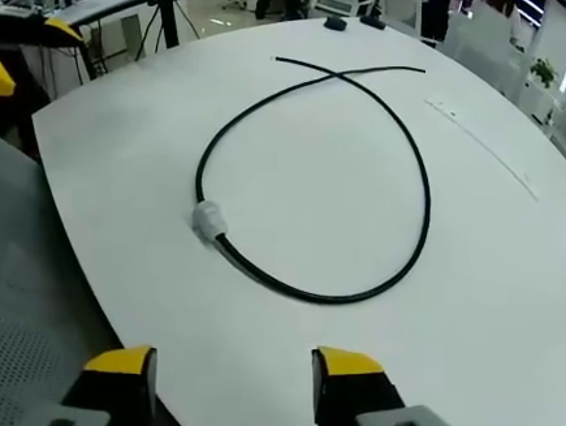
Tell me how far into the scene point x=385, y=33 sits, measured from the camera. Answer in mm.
766 millimeters
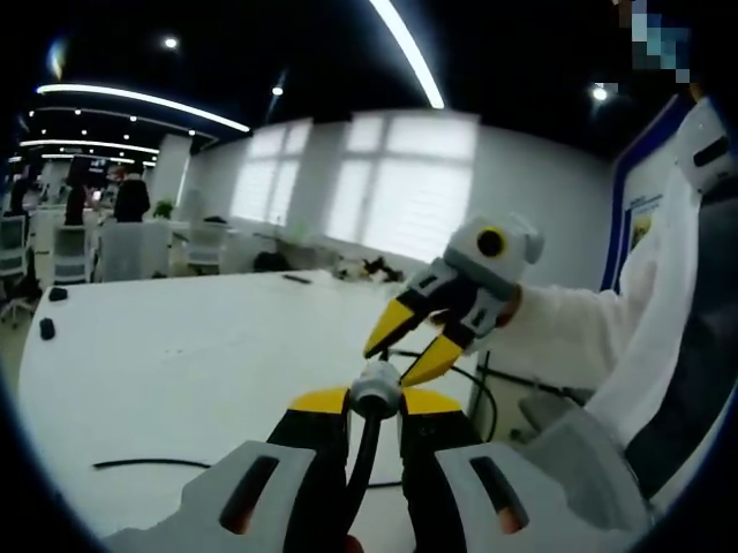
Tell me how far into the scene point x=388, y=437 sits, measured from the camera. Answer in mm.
374 millimeters
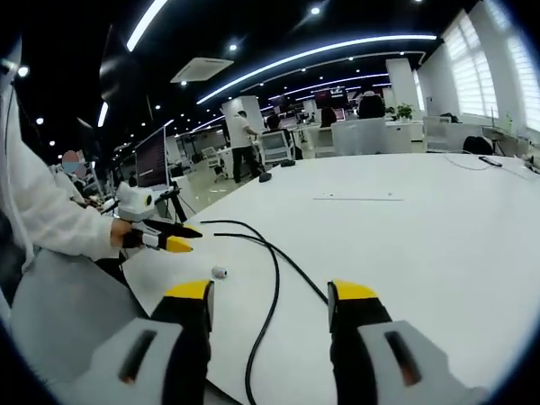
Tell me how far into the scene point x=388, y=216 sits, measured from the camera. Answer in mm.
411 millimeters
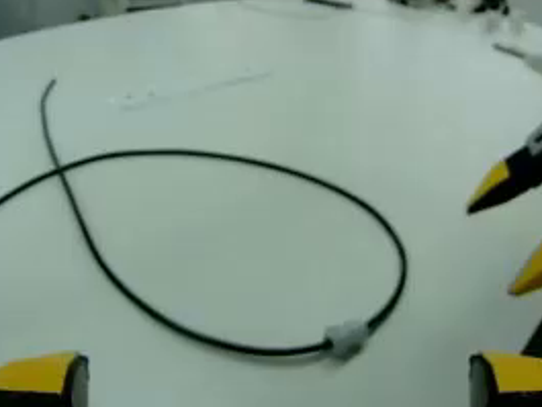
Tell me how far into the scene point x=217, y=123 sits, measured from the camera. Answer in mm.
487 millimeters
